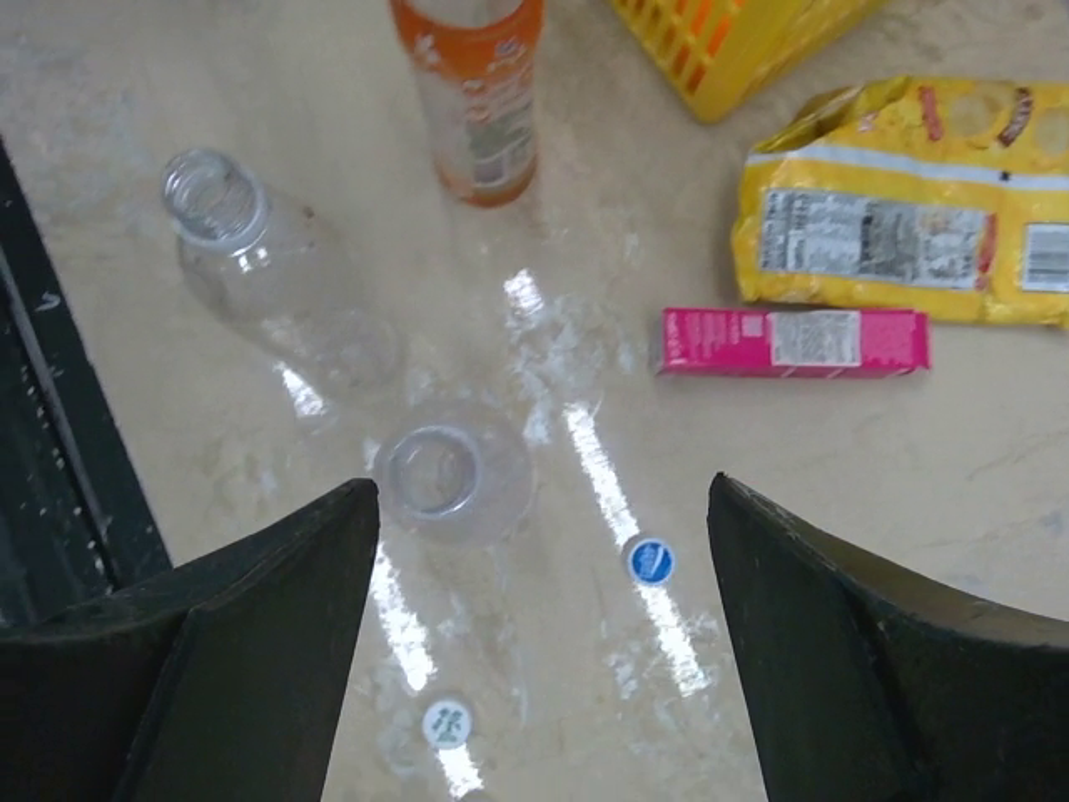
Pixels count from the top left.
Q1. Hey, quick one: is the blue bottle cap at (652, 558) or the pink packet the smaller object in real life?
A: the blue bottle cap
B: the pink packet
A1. A

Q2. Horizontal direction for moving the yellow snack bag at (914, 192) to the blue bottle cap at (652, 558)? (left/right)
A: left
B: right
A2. A

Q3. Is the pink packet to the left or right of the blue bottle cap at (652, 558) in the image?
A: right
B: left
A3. A

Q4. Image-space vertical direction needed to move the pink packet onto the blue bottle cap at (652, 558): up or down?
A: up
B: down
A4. B

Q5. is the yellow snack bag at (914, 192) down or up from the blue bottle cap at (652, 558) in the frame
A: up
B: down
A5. A

